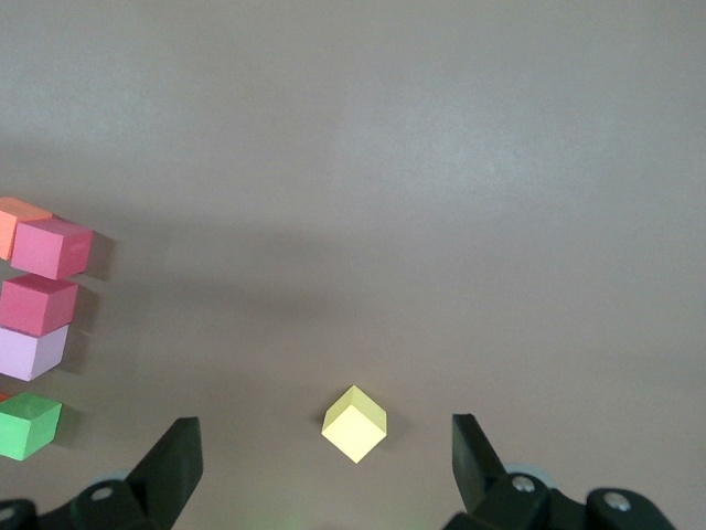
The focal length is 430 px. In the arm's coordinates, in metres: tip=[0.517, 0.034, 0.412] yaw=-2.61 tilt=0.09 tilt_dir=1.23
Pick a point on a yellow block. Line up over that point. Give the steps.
Yellow block: pixel (354, 422)
Going straight down, the gripper lands at: (365, 257)
Gap right in the picture ≈ -0.014 m
Gap up in the picture ≈ -0.210 m
Picture right, in the arm's axes = (cos(yaw), sin(yaw)) = (cos(-2.61), sin(-2.61)) = (-0.862, -0.507)
Picture up, in the arm's axes = (-sin(yaw), cos(yaw)) = (0.507, -0.862)
Move = gap right × picture right + gap up × picture up = -0.014 × (-0.862, -0.507) + (-0.210) × (0.507, -0.862) = (-0.094, 0.188) m
Goal = tip + move = (0.517, 0.034) + (-0.094, 0.188) = (0.423, 0.222) m
Distance to move = √((-0.094)² + 0.188²) = 0.210 m
Lined up already (within 0.02 m)? 0.210 ≥ 0.02, so no
